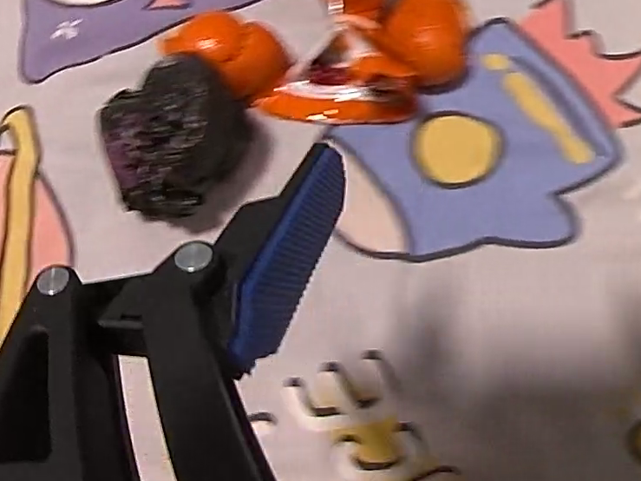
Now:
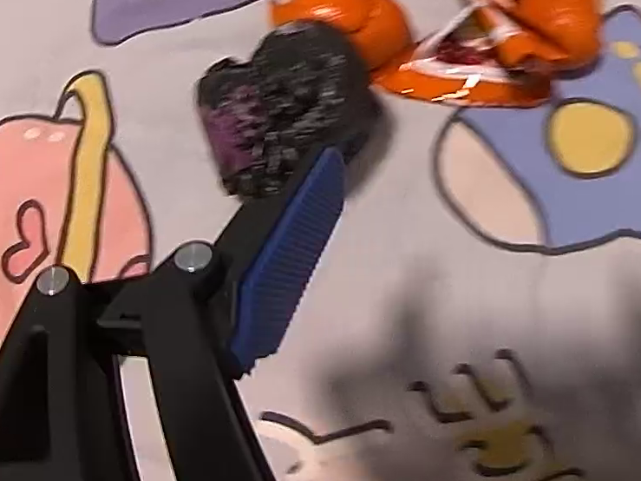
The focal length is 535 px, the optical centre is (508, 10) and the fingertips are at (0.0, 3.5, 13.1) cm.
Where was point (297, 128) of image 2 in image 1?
[168, 149]
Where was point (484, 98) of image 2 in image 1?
[352, 116]
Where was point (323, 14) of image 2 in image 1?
[202, 45]
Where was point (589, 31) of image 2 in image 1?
[451, 47]
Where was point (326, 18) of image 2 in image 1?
[202, 49]
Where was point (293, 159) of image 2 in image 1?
[170, 177]
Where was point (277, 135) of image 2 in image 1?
[156, 156]
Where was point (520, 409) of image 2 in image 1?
[389, 407]
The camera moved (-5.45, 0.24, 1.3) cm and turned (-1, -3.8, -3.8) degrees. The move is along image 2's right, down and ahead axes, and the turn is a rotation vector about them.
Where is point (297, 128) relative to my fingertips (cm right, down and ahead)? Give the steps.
Match in image 1: (168, 149)
Lens distortion: too large to triangulate
Depth by eye ≈ 18.4 cm
Right of the camera ≈ -7.8 cm
Down from the camera ≈ 4.4 cm
From the fingertips = (right, down, depth) - fingertips = (-7.8, 4.4, 18.4) - (0.0, 3.5, 13.1) = (-7.8, 0.9, 5.3) cm
Between the fingers? no
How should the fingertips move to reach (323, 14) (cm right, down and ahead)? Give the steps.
Match in image 1: (202, 45)
Lens distortion: too large to triangulate
Depth by eye ≈ 23.0 cm
Right of the camera ≈ -8.3 cm
Down from the camera ≈ 0.2 cm
From the fingertips = (right, down, depth) - fingertips = (-8.3, 0.2, 23.0) - (0.0, 3.5, 13.1) = (-8.3, -3.3, 9.9) cm
Between the fingers? no
